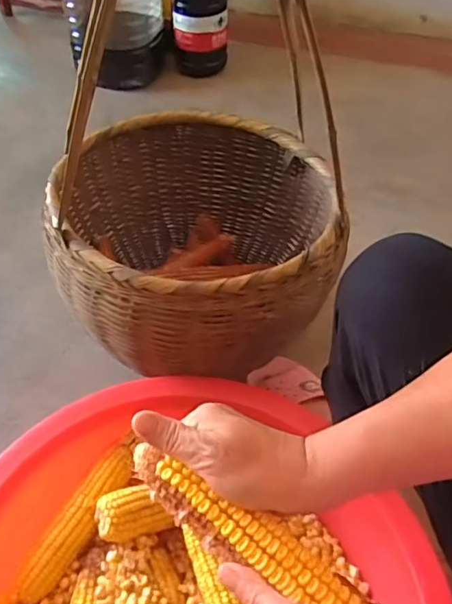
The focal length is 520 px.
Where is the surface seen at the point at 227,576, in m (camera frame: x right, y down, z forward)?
(0.000, 0.164, 0.319)

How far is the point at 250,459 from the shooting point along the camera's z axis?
1.061 ft

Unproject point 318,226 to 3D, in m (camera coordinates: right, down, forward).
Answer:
(0.144, -0.120, 0.833)

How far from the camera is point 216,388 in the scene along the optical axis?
2.207 ft

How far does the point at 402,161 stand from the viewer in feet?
4.12

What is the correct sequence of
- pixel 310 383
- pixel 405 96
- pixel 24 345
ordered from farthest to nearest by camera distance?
pixel 405 96
pixel 24 345
pixel 310 383

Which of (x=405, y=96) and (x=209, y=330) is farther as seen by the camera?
(x=405, y=96)

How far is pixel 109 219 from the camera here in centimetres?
88.7

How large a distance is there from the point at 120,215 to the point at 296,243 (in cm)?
31.1

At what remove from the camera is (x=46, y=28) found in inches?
63.87

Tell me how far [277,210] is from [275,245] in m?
0.06

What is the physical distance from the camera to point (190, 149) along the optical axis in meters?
0.87

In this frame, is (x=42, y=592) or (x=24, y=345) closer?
(x=42, y=592)

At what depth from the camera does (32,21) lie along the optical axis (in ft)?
5.45

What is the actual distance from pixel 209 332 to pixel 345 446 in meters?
0.30

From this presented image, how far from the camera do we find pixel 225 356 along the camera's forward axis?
648mm

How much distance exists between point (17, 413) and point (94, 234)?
12.20 inches

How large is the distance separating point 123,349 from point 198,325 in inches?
4.61

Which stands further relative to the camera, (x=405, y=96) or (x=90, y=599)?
(x=405, y=96)

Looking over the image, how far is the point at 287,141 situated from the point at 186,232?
0.28 metres

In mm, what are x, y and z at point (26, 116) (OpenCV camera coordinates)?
(-534, -496, 1338)

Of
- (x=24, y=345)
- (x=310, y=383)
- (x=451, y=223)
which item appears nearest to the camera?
(x=310, y=383)

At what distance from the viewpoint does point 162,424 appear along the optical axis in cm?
33.6
